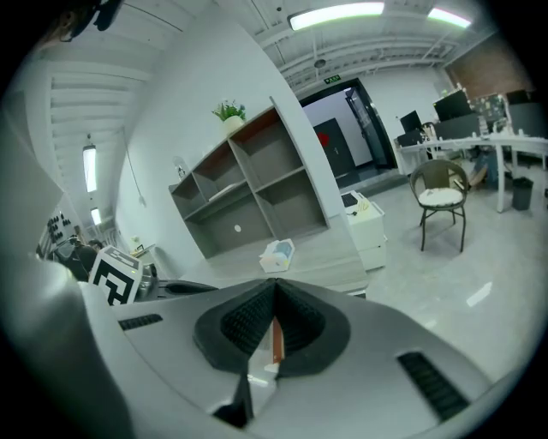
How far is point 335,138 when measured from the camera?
3.15 m

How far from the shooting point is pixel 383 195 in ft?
6.41

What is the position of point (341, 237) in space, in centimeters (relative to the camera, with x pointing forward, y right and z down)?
(40.8, 21.8, 6.9)

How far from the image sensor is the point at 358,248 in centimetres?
84.1

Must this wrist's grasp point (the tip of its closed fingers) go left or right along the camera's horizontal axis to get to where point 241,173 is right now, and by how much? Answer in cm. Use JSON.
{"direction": "left", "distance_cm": 18.5}

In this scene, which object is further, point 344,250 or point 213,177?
point 213,177

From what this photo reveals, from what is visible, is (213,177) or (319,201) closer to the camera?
(319,201)

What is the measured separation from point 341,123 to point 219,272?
3.91m

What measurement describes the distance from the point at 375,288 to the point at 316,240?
0.78 m

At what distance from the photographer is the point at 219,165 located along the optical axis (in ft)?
2.23

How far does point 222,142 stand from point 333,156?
373.2cm

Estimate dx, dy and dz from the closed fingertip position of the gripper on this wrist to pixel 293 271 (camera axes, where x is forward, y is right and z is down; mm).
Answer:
(258, 56, 106)

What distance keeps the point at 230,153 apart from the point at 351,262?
716 mm

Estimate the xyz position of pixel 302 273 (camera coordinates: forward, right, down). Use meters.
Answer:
(0.337, 0.072, 0.156)

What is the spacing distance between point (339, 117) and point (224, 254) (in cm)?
385.7

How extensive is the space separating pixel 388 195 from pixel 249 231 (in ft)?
8.05

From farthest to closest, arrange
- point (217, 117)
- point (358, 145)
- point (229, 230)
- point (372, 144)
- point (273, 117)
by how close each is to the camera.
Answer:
point (358, 145) > point (372, 144) > point (229, 230) > point (217, 117) > point (273, 117)

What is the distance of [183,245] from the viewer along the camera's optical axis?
1.09 m

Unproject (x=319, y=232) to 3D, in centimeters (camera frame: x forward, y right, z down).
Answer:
(51.3, 17.7, 6.2)

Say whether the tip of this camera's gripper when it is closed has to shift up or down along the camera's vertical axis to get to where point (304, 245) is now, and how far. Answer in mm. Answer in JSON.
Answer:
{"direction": "down", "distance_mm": 53}

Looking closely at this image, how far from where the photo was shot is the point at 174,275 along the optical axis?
1481 mm

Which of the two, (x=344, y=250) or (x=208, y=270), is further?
(x=208, y=270)

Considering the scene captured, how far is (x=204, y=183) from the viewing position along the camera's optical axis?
2.195 feet

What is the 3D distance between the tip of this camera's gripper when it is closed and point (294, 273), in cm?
27.3

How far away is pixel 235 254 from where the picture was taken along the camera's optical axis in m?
0.72

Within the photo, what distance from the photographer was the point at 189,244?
1043 millimetres

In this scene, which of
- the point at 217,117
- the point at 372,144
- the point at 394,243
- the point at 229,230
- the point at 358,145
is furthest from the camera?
the point at 358,145
